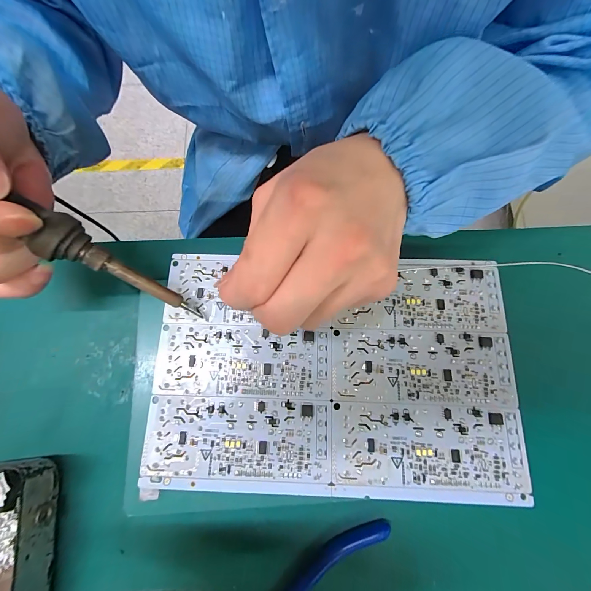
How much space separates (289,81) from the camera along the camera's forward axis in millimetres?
228

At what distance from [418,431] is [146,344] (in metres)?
0.179

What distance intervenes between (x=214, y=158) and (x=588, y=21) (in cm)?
36.1

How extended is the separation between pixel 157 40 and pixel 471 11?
0.754ft

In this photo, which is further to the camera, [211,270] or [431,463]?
[211,270]

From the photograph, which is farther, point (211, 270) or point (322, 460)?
point (211, 270)

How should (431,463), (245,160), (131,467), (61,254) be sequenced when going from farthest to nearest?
1. (245,160)
2. (131,467)
3. (431,463)
4. (61,254)

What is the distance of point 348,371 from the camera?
0.166 m

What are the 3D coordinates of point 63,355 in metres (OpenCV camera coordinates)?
(-0.161, 0.041, 0.195)

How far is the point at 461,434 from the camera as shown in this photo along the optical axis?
155mm

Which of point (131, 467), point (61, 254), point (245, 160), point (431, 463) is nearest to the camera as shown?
point (61, 254)

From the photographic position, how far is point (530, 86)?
14.4 centimetres

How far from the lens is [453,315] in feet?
0.563

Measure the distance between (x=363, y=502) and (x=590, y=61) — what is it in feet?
1.022

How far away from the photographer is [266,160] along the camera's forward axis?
1.153ft

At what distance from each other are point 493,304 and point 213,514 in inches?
8.34

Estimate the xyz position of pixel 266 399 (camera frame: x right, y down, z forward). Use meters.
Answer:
(-0.017, 0.060, 0.163)

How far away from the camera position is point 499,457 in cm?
15.1

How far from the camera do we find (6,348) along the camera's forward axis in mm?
197

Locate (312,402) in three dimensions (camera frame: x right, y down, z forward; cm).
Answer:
(1.0, 6.2, 16.2)

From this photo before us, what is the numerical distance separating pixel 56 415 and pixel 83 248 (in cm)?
12.4

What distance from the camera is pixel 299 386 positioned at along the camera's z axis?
6.47 inches

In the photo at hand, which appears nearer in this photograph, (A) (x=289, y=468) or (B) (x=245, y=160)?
(A) (x=289, y=468)
